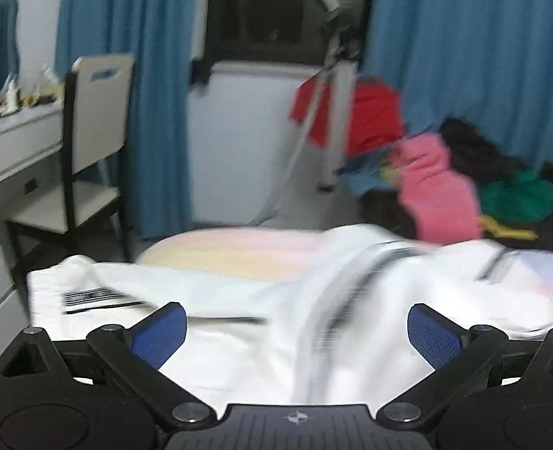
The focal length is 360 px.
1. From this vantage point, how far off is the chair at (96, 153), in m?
1.159 meters
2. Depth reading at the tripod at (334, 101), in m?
1.088 meters
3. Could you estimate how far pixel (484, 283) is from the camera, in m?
0.522 meters
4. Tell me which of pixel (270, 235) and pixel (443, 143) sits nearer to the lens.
pixel (270, 235)
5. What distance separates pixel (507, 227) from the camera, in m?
1.113 meters
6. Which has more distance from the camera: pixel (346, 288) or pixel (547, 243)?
pixel (547, 243)
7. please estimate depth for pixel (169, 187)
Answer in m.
1.823 meters
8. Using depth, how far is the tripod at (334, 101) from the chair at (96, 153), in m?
0.829 meters
